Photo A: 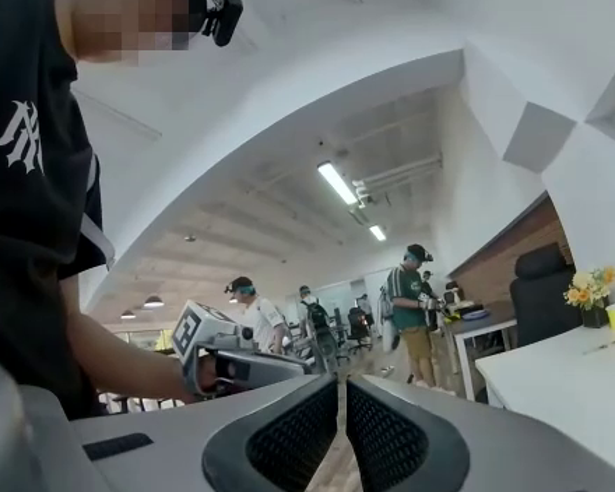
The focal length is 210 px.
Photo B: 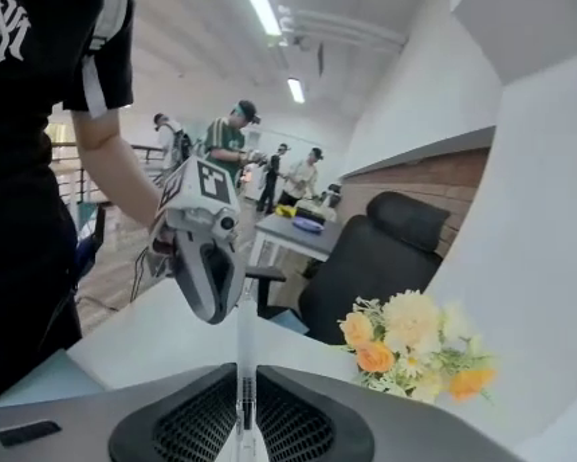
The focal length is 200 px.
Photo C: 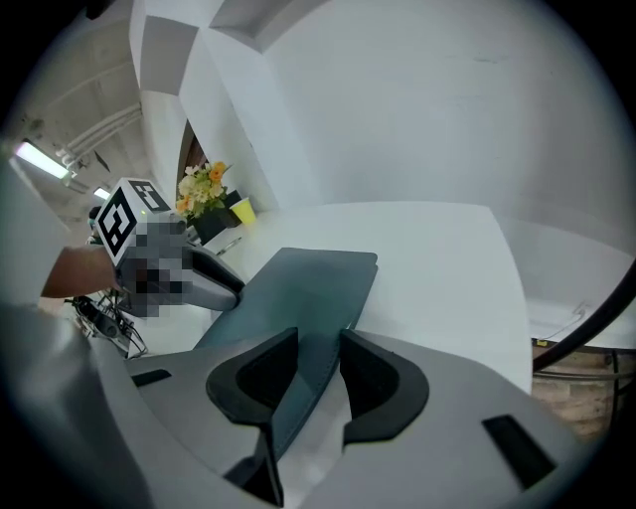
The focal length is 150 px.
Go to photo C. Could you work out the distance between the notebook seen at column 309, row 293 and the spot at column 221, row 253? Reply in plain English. Straight-line distance, the notebook seen at column 309, row 293 to the spot at column 221, row 253: 0.33 meters.
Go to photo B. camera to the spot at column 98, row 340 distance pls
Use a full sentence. The camera depth at the spot at column 98, row 340 is 0.21 meters.
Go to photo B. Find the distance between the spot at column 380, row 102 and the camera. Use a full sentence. Along the camera's viewing axis, the spot at column 380, row 102 is 2.31 meters out.
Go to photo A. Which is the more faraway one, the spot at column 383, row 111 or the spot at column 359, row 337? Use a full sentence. Of the spot at column 383, row 111 and the spot at column 359, row 337, the more remote from the camera is the spot at column 359, row 337.
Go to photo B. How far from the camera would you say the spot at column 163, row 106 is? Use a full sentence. The spot at column 163, row 106 is at a depth of 3.83 meters.
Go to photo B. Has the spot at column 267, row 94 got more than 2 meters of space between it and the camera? yes
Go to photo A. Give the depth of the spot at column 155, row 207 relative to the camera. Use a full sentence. The estimated depth of the spot at column 155, row 207 from the camera is 1.80 meters.
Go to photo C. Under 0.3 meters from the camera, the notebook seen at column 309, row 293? yes
